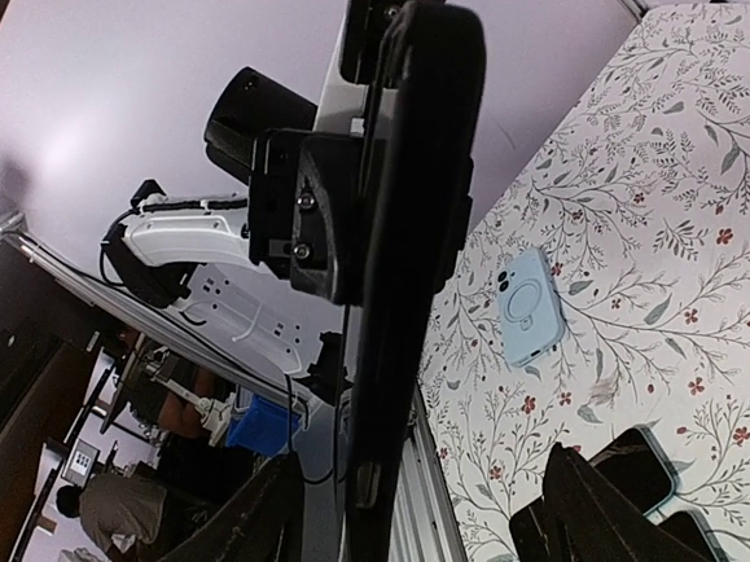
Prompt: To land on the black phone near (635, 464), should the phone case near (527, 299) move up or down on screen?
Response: Down.

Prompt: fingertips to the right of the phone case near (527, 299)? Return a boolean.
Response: False

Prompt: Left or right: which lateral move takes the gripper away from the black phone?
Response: Left.

